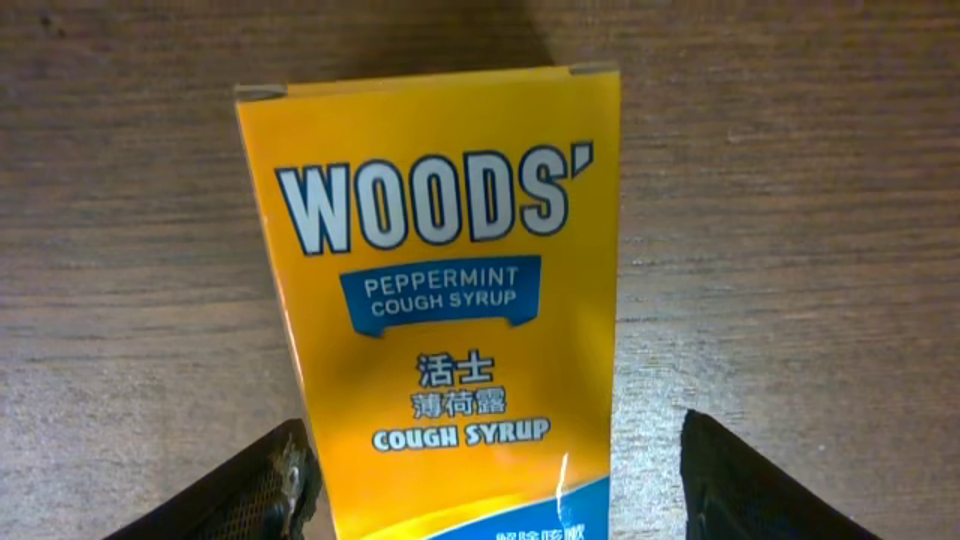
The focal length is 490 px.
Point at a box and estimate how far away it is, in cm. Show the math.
Position in the image: (452, 270)
Opposite edges: (281, 302), (614, 302)
Size in the image = 614 - 281 = 333 px
Physical size ~ 5.4 cm
Depth = focal length * physical size / size in the image = 490 * 5.4 / 333 = 7.9 cm
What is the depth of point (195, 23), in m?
0.102
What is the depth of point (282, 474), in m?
0.089
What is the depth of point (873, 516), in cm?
15.4
